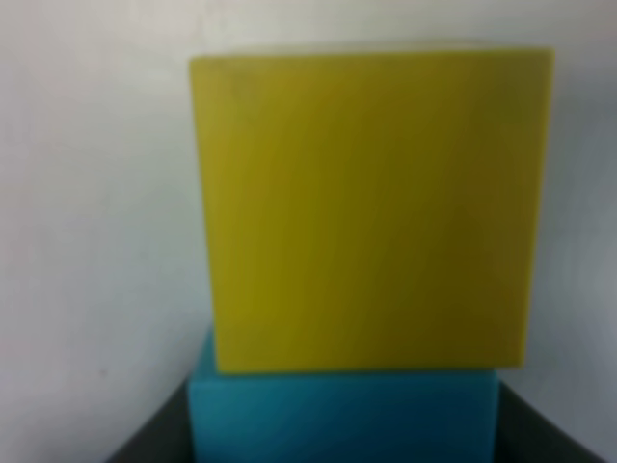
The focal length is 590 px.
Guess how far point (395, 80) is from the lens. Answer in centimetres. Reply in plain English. Somewhere near 7.1cm.
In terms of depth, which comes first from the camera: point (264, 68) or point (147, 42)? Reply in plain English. Point (264, 68) is nearer the lens.
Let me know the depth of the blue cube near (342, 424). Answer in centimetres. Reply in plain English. It's roughly 8.5cm from the lens.
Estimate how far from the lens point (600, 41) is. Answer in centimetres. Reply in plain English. That's 9.6cm.
